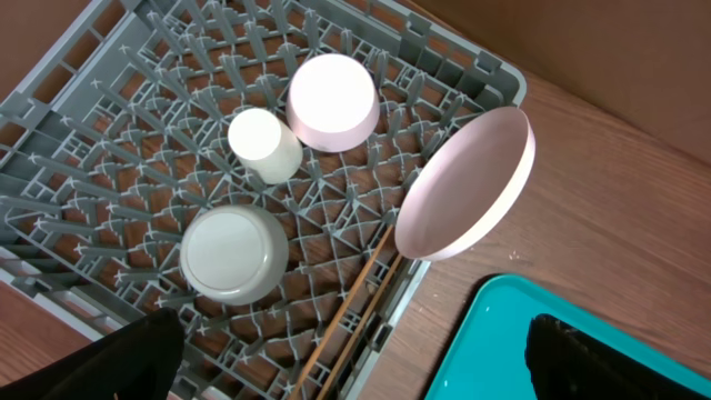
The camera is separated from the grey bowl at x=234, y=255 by 37.5 centimetres.
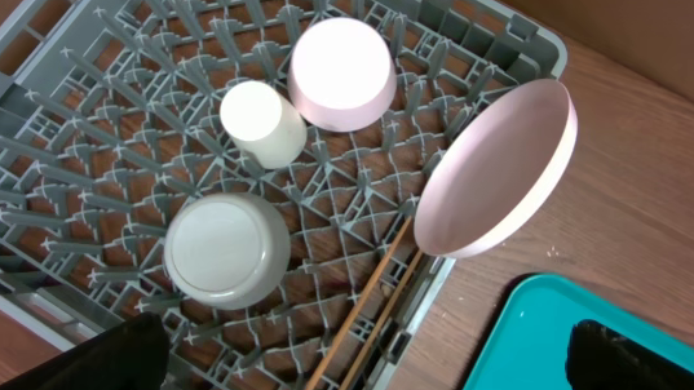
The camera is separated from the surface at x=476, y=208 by 37.4 centimetres.
